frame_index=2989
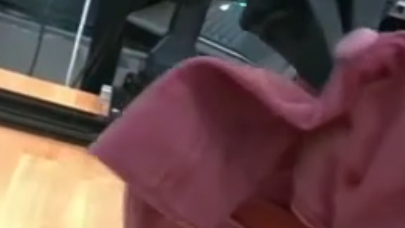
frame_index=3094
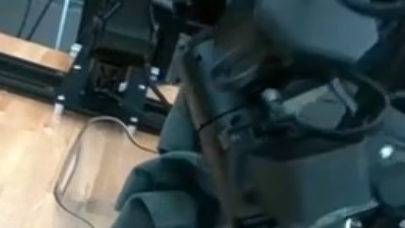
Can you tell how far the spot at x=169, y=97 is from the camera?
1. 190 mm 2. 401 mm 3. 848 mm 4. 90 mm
3
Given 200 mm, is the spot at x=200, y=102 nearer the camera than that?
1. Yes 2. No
2
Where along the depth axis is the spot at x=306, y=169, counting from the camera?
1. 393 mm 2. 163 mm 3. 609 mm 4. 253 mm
4
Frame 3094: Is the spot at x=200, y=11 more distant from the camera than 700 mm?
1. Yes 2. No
2
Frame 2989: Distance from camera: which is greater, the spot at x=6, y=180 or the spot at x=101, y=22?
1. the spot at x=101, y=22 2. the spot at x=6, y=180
1
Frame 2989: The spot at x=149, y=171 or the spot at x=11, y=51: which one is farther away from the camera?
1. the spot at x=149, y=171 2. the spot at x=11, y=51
2
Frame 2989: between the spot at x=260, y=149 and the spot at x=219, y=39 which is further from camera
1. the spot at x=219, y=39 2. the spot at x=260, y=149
1
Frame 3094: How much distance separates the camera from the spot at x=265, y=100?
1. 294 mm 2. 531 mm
1
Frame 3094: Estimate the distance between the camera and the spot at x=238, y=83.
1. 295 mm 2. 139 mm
1
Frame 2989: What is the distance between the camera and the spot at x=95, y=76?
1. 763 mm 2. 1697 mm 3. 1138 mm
3
